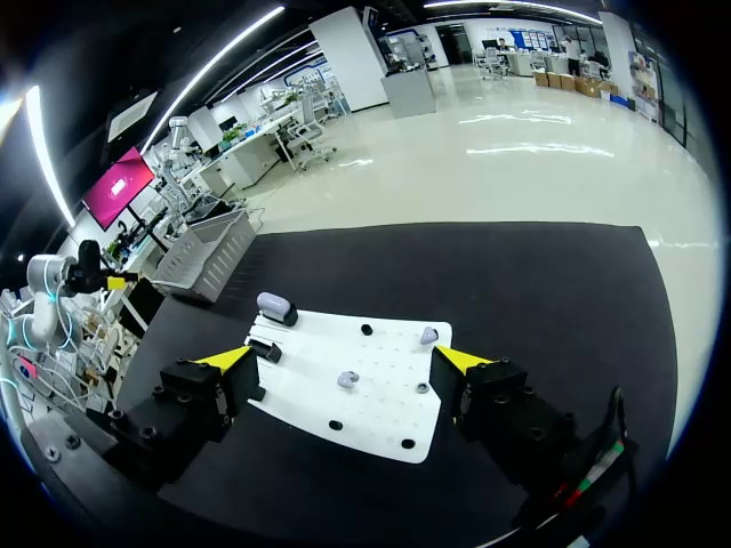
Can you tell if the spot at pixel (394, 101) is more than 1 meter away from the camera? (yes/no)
yes
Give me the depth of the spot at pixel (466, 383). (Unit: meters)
Roughly 0.073 meters from the viewpoint.
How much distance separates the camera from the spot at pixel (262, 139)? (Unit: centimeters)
It's about 351.0 centimeters away.
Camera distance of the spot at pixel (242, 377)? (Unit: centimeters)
Estimated at 8.9 centimeters.
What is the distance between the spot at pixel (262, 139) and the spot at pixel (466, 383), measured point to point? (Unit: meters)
Around 4.375 meters.
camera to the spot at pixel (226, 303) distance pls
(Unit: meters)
I'd say 0.446 meters.
